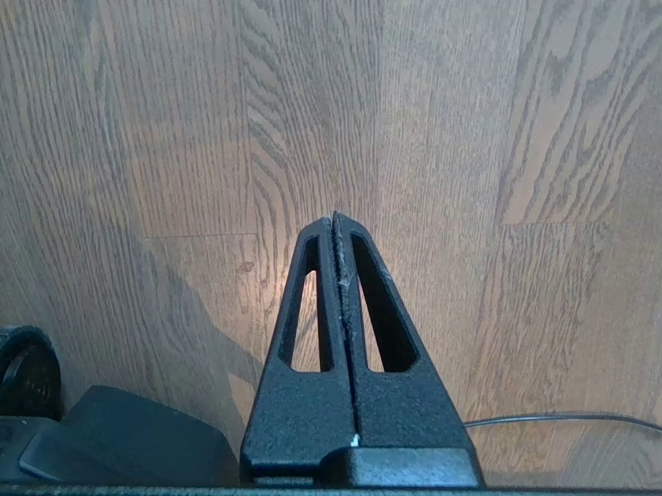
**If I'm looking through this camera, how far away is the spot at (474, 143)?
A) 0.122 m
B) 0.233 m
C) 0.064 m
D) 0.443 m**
D

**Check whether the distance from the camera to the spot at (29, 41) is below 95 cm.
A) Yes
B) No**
A

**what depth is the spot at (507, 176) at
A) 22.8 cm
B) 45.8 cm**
B

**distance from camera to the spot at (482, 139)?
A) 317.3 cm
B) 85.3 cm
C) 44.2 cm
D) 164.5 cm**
C

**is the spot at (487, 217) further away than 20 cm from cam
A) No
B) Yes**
B

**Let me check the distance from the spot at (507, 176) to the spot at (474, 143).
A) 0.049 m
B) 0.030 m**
A

